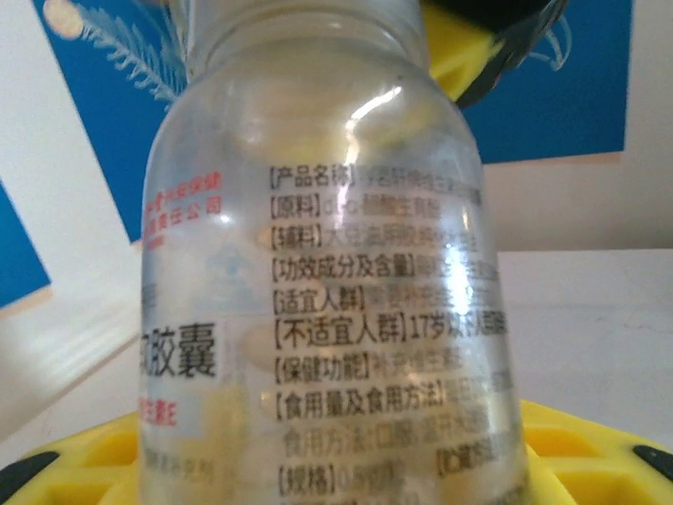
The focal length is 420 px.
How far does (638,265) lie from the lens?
524mm

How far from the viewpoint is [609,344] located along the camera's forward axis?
403 mm

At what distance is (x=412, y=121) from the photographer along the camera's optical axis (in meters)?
0.058

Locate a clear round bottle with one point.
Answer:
(326,295)

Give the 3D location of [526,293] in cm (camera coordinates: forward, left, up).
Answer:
(51.9, -23.8, -5.2)

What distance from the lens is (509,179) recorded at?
64.5 centimetres

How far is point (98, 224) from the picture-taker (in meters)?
0.576

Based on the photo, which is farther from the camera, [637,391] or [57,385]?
[57,385]

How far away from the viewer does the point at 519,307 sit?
19.29 inches

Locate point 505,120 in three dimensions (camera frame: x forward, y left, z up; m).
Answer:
(0.614, -0.251, 0.196)

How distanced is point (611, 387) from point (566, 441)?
1.167 ft

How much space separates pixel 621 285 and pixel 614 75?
0.281 m

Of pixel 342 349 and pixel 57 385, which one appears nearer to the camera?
pixel 342 349

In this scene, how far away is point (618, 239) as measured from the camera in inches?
24.35

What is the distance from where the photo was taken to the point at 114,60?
60.4 centimetres

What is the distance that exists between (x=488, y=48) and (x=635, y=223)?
650mm

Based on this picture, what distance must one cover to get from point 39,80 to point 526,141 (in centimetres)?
66.5

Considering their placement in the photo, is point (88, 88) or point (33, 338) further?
point (88, 88)
